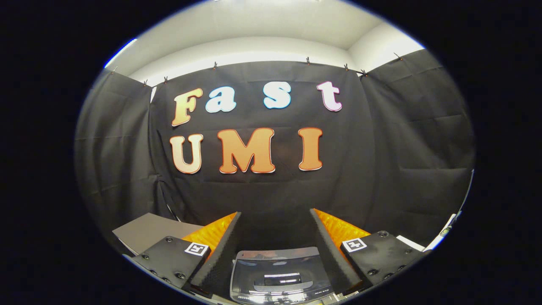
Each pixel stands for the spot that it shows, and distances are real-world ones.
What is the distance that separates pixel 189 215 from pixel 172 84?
4.794 feet

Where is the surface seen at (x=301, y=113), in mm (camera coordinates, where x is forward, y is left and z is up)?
(874, -180, 343)

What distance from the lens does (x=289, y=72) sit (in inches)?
34.80

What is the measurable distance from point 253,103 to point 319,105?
0.467 meters

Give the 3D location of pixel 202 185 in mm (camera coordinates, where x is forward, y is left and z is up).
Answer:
(925, 541, -235)

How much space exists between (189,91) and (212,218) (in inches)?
48.60

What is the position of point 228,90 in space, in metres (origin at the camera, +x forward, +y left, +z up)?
(0.877, 0.341, 0.574)

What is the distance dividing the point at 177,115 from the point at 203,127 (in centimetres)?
32.5

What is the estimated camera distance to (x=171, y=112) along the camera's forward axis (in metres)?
0.885

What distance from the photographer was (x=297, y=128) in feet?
2.858

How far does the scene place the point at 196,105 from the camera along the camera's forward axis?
884 millimetres

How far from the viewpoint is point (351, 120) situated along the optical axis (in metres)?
0.897

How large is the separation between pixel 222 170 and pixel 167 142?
1.995 ft

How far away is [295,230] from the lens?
0.912 metres

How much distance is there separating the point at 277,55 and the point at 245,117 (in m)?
0.794

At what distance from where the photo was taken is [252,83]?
2.882ft

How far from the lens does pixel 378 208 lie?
78.4 centimetres

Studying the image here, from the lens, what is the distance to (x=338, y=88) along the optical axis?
2.961ft
